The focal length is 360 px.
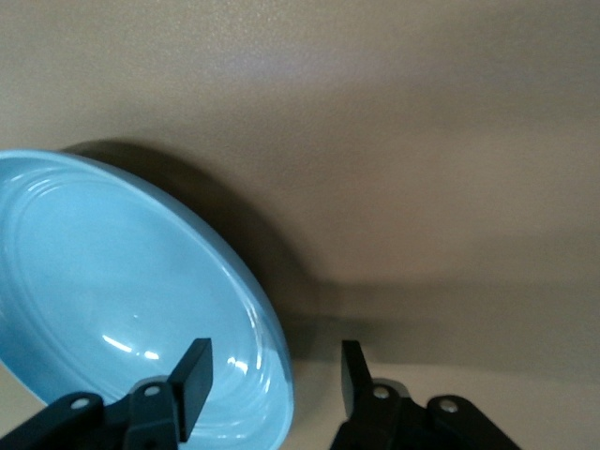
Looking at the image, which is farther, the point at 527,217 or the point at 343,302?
the point at 343,302

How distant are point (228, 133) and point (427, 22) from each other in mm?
76

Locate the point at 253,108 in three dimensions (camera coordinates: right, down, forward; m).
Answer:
(-0.017, -0.042, 0.130)

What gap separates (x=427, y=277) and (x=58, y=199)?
0.549 ft

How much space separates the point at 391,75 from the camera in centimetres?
11.3

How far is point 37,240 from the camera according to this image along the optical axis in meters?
0.188

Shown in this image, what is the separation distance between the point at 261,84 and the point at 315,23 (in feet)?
0.087

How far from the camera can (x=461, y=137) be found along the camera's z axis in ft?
0.377

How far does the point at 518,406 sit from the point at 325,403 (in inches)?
3.56

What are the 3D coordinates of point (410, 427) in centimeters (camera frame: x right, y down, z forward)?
(3.1, 5.8, 10.4)

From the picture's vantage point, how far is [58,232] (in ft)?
0.592

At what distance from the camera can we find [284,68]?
121 millimetres

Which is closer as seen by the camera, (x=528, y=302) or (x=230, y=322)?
(x=528, y=302)

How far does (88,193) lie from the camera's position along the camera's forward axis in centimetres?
15.9

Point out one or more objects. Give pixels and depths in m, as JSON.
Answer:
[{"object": "blue plate", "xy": [123, 292], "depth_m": 0.188}]

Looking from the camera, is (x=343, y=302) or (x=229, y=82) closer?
(x=229, y=82)

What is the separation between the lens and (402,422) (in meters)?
0.105

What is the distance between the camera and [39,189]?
0.167 metres
